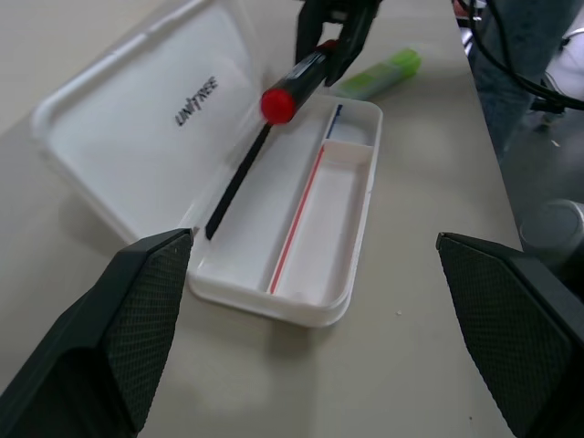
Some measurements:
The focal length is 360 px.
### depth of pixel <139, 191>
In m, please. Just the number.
0.176

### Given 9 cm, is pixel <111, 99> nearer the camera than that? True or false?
False.

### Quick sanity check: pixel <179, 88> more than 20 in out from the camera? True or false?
False.

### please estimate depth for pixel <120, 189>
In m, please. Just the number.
0.165

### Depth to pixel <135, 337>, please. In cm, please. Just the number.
6.7

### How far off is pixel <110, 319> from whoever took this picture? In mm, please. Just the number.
61

